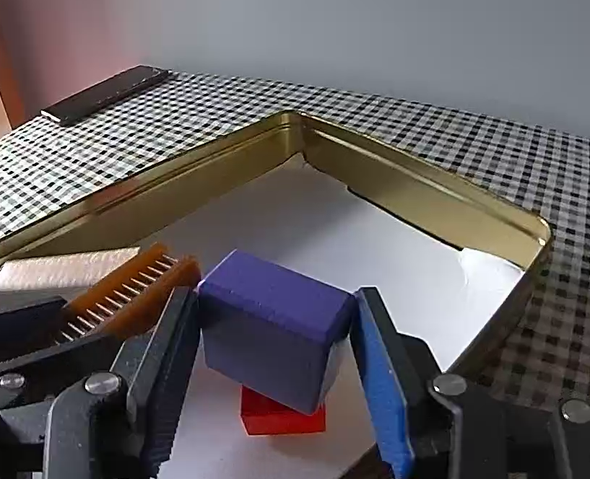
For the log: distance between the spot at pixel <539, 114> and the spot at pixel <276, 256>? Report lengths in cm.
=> Best guess: 29.6cm.
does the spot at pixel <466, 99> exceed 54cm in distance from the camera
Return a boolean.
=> false
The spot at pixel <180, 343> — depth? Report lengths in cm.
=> About 9.8cm.
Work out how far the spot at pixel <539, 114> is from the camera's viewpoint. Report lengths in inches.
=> 14.3in.
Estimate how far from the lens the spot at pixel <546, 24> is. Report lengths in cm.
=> About 31.1cm.
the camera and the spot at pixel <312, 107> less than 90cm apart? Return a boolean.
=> true
